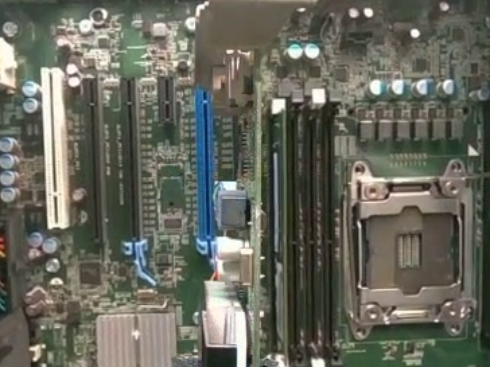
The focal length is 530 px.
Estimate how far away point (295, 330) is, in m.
0.303
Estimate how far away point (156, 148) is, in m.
0.298
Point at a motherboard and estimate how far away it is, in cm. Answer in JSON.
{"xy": [408, 117], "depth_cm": 30.0}
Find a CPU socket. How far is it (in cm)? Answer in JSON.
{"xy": [408, 225], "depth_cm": 30.3}
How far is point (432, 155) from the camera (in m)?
0.303
